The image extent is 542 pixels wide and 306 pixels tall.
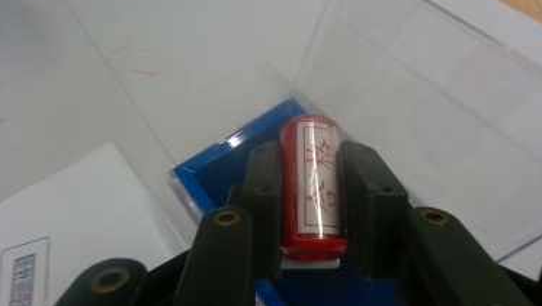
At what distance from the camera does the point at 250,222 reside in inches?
2.71

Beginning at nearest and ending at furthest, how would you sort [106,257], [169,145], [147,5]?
[106,257] → [169,145] → [147,5]

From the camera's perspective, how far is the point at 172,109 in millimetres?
217

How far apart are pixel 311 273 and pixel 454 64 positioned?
0.622ft

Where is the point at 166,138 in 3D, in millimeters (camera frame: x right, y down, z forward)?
(-67, -9, 205)

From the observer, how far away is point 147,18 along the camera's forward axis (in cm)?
26.9

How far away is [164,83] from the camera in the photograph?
0.23 metres

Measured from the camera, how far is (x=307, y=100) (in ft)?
0.71

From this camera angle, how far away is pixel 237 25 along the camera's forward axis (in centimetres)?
26.0

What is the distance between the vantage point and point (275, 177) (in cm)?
8.4

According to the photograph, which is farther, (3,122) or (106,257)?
(3,122)

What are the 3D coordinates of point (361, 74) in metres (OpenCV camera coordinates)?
(0.066, -0.057, 0.227)

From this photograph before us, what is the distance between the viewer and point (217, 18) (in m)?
0.27

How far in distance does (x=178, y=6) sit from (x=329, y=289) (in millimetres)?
256

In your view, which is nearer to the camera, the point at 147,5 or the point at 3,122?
the point at 3,122

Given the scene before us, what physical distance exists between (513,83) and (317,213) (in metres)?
0.22

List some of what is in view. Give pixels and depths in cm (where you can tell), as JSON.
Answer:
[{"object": "red cylindrical stamp", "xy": [311, 184], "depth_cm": 9.0}, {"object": "clear-lidded case", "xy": [441, 100]}]

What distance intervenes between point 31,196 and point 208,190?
10.7 centimetres
